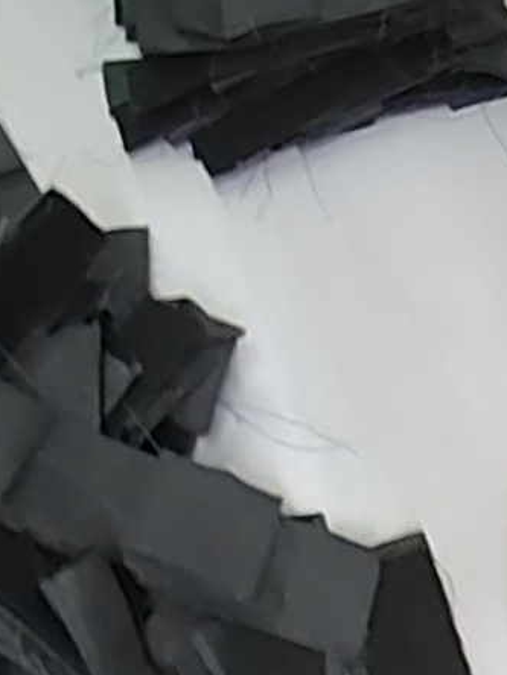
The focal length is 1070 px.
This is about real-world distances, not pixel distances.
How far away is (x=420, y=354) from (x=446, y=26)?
0.607 feet

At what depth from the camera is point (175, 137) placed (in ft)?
1.961

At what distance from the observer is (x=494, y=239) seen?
556mm

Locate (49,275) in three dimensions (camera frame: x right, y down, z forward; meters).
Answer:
(-0.082, -0.026, 0.447)

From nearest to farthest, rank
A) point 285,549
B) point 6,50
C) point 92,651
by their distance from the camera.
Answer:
point 92,651 → point 285,549 → point 6,50

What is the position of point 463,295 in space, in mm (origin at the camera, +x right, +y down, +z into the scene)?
(108, -21, 544)

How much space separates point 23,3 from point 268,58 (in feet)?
0.694

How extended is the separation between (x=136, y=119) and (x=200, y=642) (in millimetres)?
294

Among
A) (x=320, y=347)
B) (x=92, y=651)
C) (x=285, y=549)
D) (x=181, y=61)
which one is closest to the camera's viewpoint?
(x=92, y=651)

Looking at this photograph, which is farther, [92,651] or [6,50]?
[6,50]

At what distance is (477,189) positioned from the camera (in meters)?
0.572

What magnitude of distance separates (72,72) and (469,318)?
0.961 feet

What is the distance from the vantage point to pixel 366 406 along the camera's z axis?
0.509 metres

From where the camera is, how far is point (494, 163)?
0.577 metres

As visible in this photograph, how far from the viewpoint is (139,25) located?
0.595 m

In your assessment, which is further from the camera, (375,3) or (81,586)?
(375,3)

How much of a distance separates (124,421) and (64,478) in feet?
0.137

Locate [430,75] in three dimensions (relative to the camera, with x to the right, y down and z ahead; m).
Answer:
(0.098, -0.146, 0.575)

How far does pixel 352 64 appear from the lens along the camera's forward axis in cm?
58.5

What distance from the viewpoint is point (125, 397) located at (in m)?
0.453

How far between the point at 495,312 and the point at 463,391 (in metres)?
0.048

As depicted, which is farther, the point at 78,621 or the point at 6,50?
the point at 6,50

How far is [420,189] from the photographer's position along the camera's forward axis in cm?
57.6
